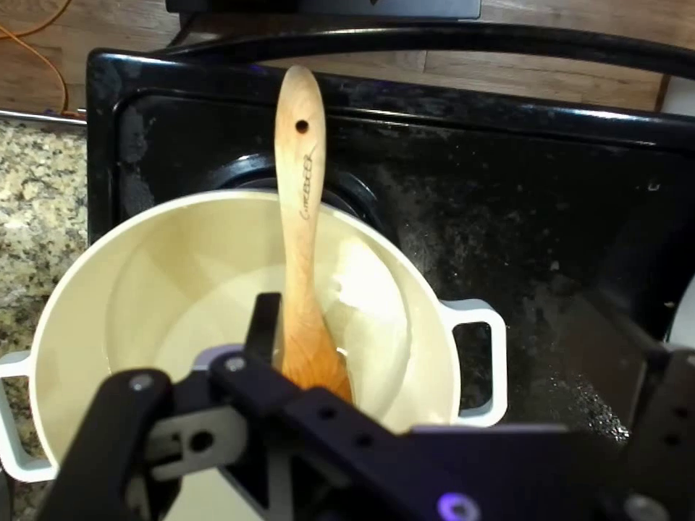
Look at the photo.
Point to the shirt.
I can't tell, because I don't see any shirt.
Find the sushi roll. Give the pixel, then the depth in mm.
I can't see the sushi roll here.
Depth of the wooden spoon from the viewer?
Approximately 253 millimeters.
Give a pixel on the pot, and its distance along the optical axis in mm.
89,326, 340 millimeters
